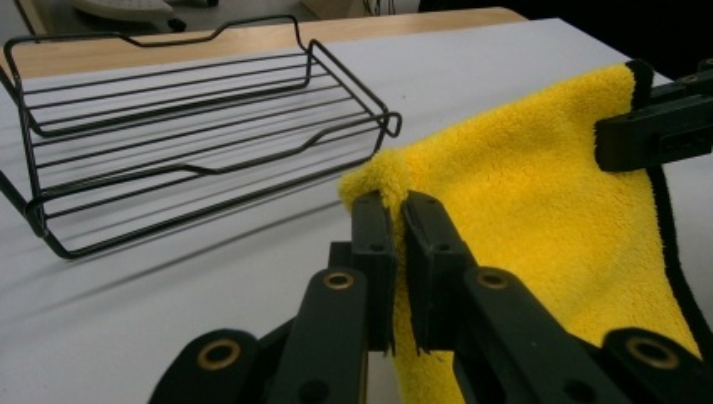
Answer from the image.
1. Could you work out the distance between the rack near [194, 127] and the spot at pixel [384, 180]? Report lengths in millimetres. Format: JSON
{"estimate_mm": 211}
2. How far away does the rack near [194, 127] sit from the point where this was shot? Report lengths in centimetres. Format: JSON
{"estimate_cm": 27}
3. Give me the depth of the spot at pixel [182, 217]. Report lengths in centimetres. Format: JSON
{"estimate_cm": 21}
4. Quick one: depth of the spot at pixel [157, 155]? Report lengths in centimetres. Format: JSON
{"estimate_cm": 24}
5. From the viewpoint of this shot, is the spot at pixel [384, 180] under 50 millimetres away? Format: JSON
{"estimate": false}
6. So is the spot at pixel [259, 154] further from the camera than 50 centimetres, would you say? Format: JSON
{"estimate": false}
